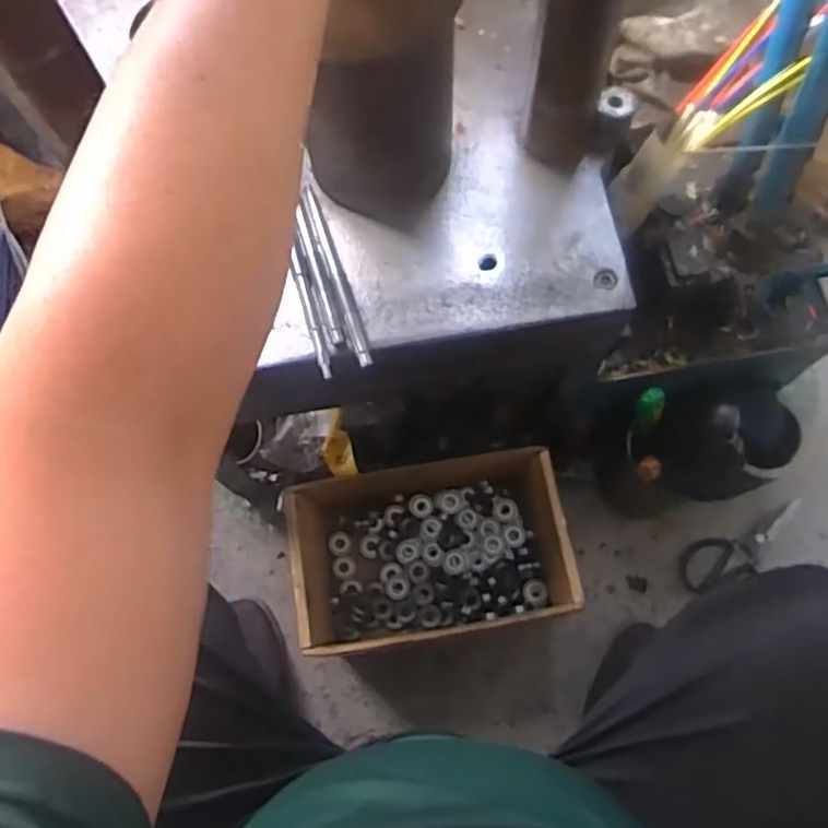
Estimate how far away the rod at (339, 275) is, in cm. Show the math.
Endpoints: (304, 187), (369, 365)
Actual size ≈ 16.6 cm
Size in the image = √((369 - 304)² + (365 - 187)²) = 189 px
Focal length ≈ 700 px
Depth = focal length · actual size / size in the image = 700 · 16.6 / 189 = 61.5 cm
